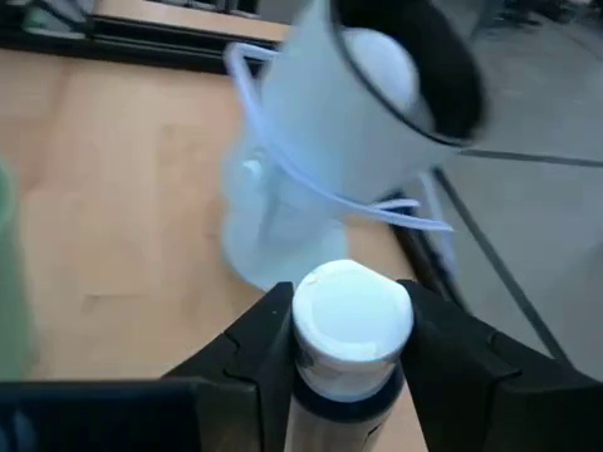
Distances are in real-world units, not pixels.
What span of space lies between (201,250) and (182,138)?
0.14 meters

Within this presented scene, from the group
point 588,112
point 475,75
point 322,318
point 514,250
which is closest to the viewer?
point 322,318

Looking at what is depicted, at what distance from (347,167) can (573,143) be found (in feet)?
9.91

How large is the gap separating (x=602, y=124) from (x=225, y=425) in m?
3.74

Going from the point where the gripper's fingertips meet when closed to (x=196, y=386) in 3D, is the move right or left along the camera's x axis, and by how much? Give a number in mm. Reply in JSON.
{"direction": "left", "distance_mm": 20}

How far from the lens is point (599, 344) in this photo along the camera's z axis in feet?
4.91

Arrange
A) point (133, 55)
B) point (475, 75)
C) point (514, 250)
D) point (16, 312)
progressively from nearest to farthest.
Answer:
point (16, 312)
point (475, 75)
point (133, 55)
point (514, 250)

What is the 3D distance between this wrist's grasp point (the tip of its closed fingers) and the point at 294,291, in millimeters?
17

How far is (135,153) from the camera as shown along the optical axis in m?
0.36

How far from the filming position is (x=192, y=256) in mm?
302

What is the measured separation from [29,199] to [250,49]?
0.20m

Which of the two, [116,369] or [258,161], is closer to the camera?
[258,161]

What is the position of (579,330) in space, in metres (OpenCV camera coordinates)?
(1.055, 0.398, 1.518)

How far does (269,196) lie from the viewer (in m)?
0.22

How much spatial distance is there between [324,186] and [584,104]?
12.365 ft

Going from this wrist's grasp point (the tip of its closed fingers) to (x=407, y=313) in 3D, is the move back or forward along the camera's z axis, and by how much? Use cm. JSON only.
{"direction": "back", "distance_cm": 2.1}

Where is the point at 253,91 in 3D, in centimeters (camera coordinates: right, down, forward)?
(-2.5, -7.1, 21.3)

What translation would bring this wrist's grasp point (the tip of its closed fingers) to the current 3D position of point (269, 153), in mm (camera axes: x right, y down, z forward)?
(-27, -56, 98)

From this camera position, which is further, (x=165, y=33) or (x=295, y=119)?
(x=165, y=33)

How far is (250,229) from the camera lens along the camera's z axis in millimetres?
252

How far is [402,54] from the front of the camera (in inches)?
7.53

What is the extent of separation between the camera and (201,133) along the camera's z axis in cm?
40.3

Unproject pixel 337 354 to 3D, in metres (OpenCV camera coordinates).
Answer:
(0.007, 0.025, 0.079)

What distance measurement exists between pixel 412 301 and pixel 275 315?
3.1 centimetres

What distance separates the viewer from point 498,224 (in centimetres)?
183.4

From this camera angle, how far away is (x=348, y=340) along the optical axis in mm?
81

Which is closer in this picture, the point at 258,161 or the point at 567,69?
the point at 258,161
